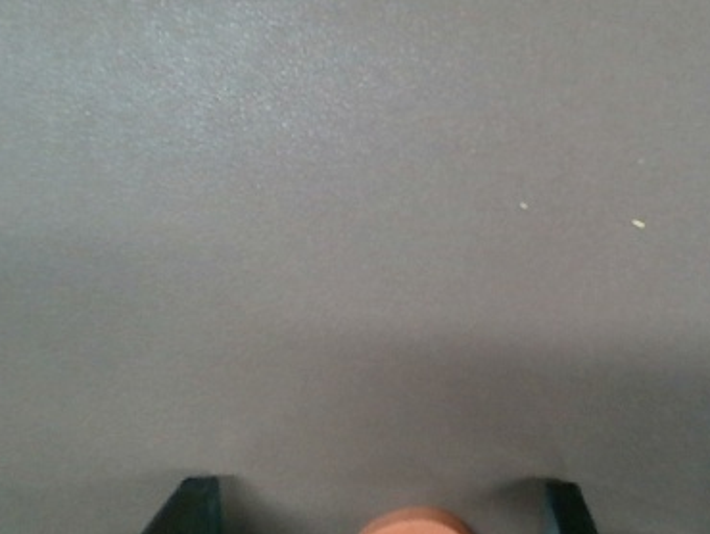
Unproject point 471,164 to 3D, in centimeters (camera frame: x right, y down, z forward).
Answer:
(2.4, -2.1, 15.0)

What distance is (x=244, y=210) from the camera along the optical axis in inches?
6.16

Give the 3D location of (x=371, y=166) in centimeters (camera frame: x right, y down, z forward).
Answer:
(0.4, -2.1, 15.3)

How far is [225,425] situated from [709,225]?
10.7 centimetres

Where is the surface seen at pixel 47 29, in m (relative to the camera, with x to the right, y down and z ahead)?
(-0.064, -0.050, 0.161)

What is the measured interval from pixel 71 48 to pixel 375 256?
77 millimetres

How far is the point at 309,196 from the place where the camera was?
0.507 ft

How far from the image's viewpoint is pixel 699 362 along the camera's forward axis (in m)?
0.144

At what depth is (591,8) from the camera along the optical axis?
0.145 metres

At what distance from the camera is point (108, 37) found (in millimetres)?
159

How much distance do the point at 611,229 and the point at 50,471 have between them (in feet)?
0.418

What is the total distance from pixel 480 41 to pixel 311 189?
46 millimetres

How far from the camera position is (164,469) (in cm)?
16.1

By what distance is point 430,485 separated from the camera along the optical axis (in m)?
0.153

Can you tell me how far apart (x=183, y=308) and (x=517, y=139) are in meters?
0.077

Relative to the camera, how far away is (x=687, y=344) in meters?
0.145

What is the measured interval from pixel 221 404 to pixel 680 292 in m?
0.097

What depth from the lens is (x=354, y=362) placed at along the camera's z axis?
6.08 inches
